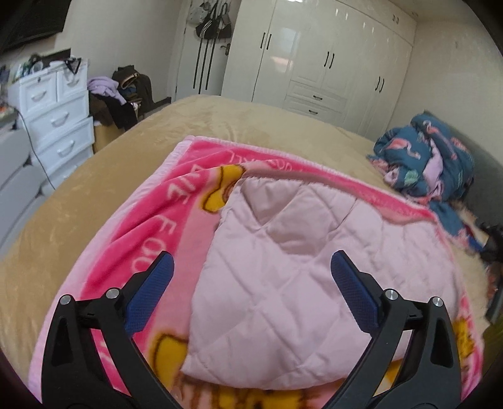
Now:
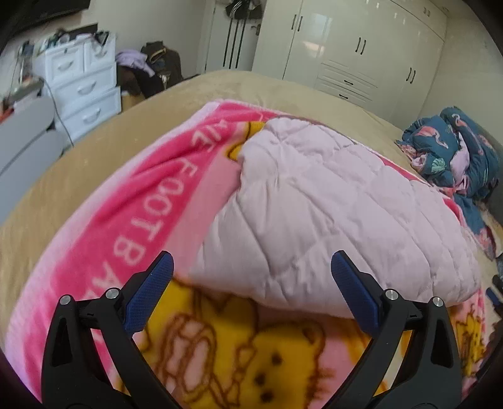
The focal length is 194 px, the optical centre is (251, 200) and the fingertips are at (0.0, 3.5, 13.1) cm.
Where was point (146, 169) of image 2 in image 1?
[127, 230]
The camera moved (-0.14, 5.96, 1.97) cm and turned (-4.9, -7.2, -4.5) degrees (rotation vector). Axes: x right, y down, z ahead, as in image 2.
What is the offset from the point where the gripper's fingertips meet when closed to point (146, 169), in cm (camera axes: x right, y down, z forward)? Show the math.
Same point in image 1: (127, 230)
Lens distortion: too large to triangulate
Estimated depth ≈ 28.2 cm
Right of the camera ≈ -17.2 cm
Down from the camera ≈ -5.0 cm
From the fingertips = (right, down, depth) − fingertips = (-17.2, -5.0, 28.2) − (0.0, 3.5, 13.1) = (-17.2, -8.5, 15.1) cm
If I closed now, would that point be between the fingertips? no
